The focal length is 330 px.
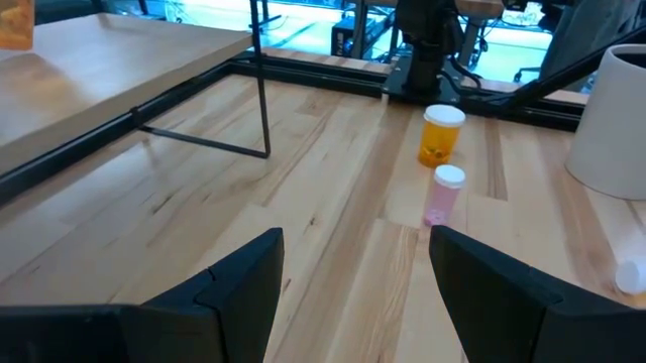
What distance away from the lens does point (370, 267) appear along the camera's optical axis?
0.935 ft

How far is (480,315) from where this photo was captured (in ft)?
0.25

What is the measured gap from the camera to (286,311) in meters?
0.25

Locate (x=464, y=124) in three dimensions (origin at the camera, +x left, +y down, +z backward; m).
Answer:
(-0.215, -0.093, -0.505)

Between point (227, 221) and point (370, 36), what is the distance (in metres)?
2.36

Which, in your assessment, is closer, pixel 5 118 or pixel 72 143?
pixel 5 118

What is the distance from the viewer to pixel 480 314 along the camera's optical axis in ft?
0.25

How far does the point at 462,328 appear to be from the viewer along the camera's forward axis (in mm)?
85

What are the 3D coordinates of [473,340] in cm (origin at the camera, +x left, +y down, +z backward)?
(-3.7, 3.9, -8.1)

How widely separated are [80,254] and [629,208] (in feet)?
1.83

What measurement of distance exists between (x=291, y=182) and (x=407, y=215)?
0.13 meters

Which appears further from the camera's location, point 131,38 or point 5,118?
point 131,38

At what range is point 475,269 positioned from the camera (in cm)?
7.8

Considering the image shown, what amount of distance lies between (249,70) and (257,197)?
37.1 cm

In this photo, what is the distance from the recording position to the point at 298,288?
0.27 m

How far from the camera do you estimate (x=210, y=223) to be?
319mm

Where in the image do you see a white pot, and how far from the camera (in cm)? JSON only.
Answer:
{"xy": [616, 120], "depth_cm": 34.1}

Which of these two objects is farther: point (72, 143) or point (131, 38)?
point (72, 143)
